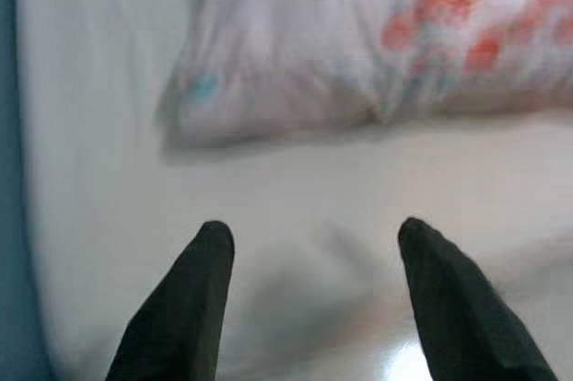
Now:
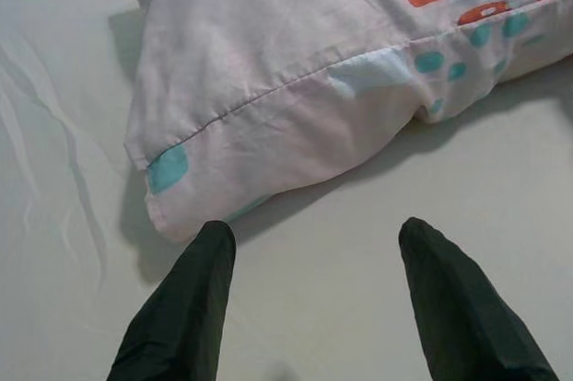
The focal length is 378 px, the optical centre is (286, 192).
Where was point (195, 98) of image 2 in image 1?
[229, 58]
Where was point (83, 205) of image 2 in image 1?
[135, 91]
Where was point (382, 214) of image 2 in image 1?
[325, 171]
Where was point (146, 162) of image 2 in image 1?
[187, 86]
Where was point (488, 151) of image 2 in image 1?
[413, 156]
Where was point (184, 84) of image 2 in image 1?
[225, 45]
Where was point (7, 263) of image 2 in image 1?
[77, 113]
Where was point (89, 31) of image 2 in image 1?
out of view
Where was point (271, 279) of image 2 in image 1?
[240, 184]
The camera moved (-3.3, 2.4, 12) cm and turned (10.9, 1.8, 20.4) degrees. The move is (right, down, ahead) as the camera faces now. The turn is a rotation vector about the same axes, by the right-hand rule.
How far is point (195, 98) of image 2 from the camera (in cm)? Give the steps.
In image 1: (229, 58)
Lens distortion: small
Corrected for the turn = (229, 58) rotated by (-10.9, -1.8, -20.4) degrees = (190, 161)
Disparity in y = 161 - 98 = 63 px
Pixels from centre = 161 - 192 = -31 px
Depth = (focal length * move down - pixels from centre * move ahead) / disparity = (378 * 2.4 - (-31) * 12) / 63 = (907.2 - (-372)) / 63 = 1279.2 / 63 = 20.3 cm
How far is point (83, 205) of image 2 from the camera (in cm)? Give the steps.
In image 1: (135, 91)
Lens distortion: small
Corrected for the turn = (135, 91) rotated by (-10.9, -1.8, -20.4) degrees = (111, 223)
Disparity in x = 111 - 83 = 28 px
Pixels from centre = 111 - 286 = -175 px
Depth = (focal length * move right - pixels from centre * move ahead) / disparity = (378 * (-3.3) - (-175) * 12) / 28 = (-1247.4 - (-2100)) / 28 = 852.6 / 28 = 30.4 cm
